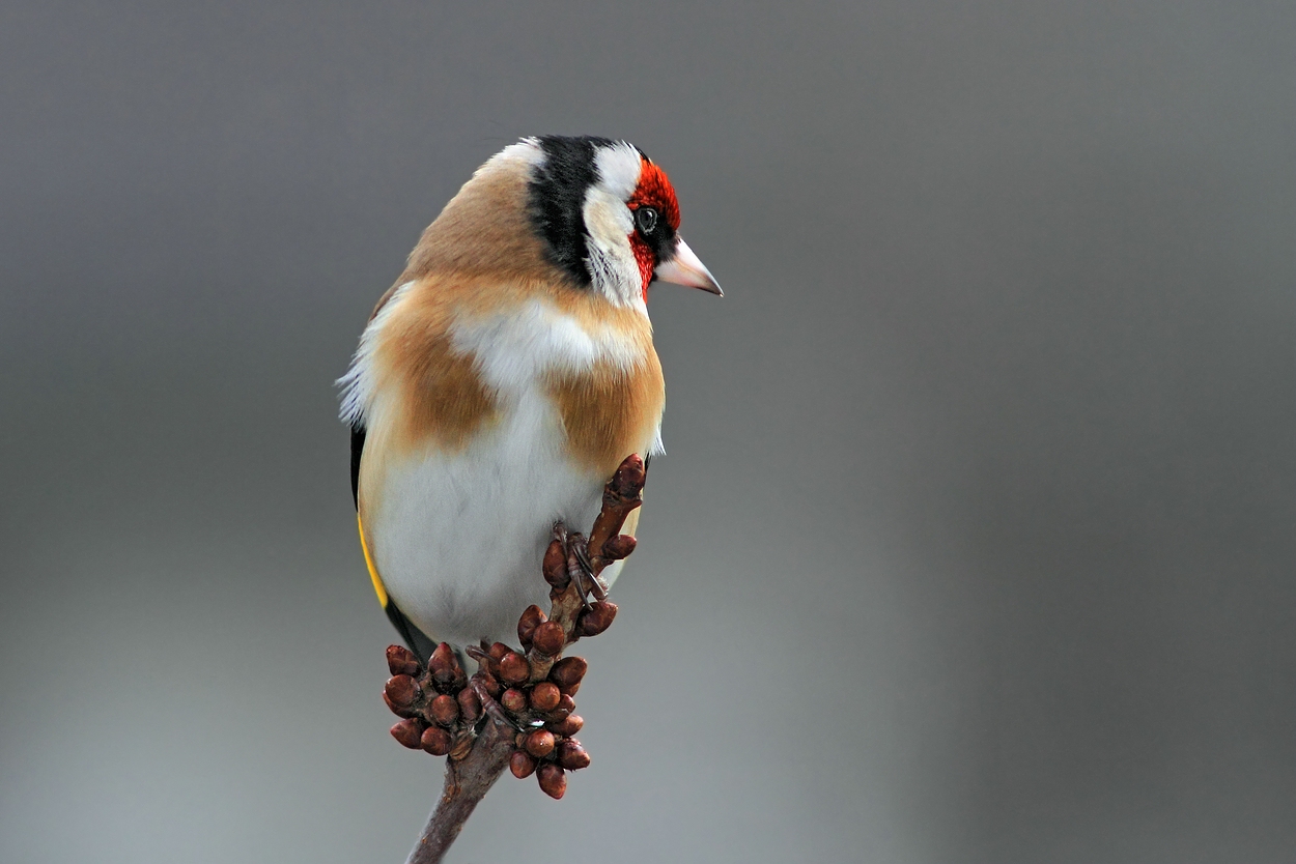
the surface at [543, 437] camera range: 10.5 inches
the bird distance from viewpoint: 10.5 inches
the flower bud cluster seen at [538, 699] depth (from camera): 9.9 inches
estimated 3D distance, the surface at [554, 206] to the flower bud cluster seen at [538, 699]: 3.4 inches
